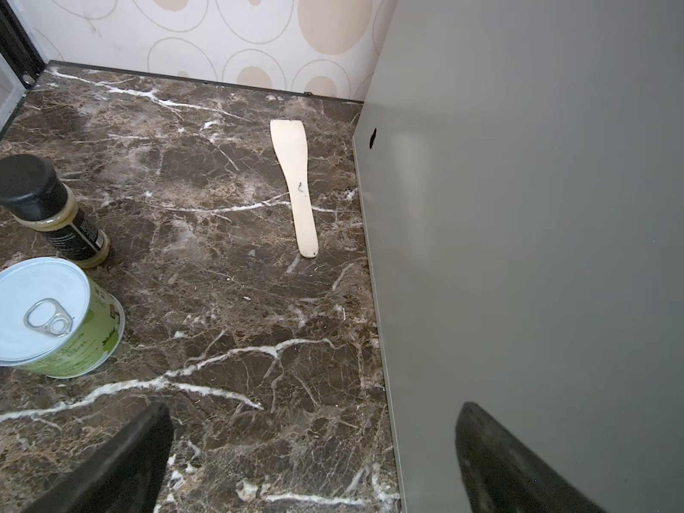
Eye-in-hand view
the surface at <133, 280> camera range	266 mm.
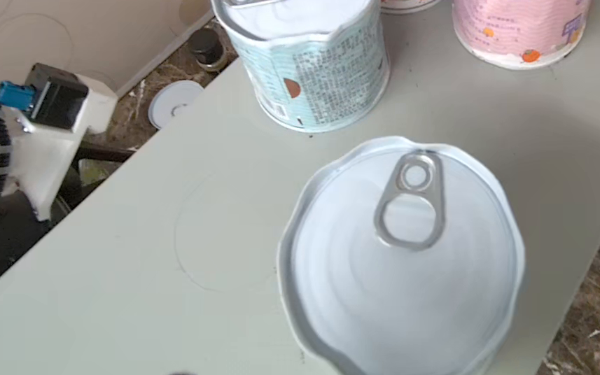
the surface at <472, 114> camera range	225 mm.
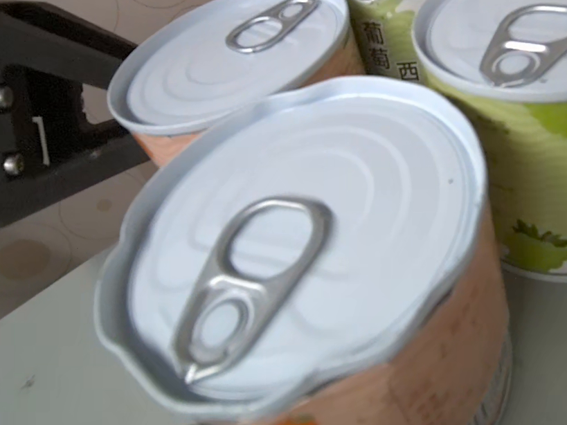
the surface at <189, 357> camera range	80 mm.
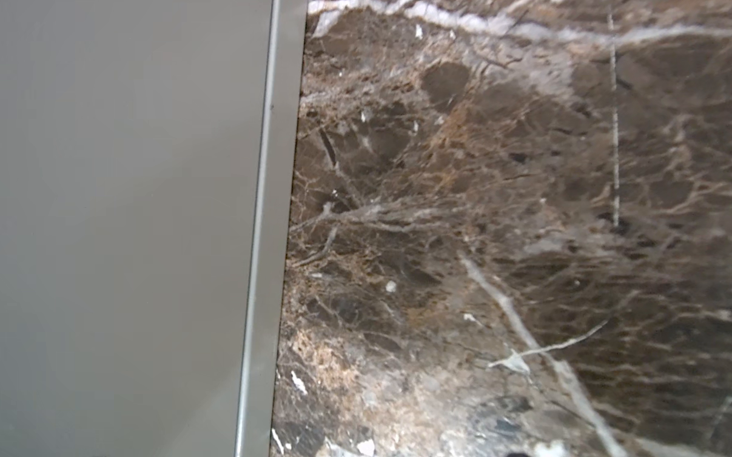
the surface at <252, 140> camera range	156 mm.
